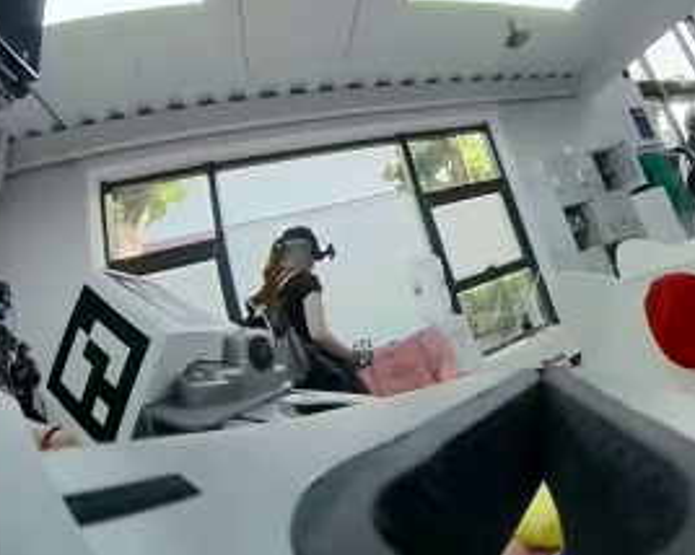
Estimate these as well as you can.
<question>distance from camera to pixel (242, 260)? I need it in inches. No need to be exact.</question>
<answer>141 in</answer>
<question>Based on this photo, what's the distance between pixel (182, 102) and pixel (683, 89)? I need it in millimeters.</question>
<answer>6832 mm</answer>
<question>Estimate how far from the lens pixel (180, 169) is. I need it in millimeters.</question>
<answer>3590 mm</answer>
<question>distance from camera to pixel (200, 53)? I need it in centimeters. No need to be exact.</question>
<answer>264 cm</answer>
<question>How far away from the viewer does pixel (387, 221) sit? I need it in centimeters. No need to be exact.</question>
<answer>372 cm</answer>
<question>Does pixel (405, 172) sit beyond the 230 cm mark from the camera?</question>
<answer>yes</answer>
